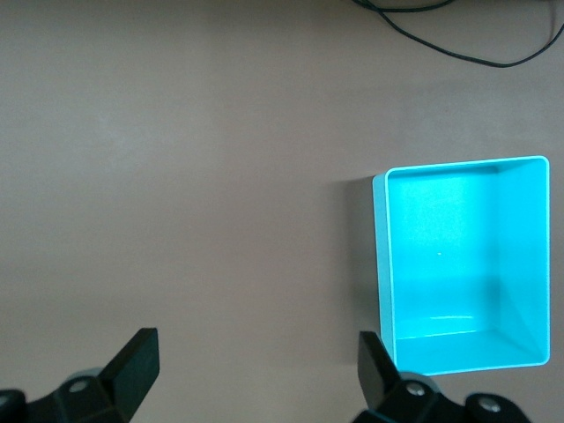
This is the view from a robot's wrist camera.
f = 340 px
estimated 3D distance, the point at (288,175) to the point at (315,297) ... 0.22 m
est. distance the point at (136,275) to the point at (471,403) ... 0.59 m
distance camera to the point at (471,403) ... 0.10 m
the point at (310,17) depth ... 0.56 m
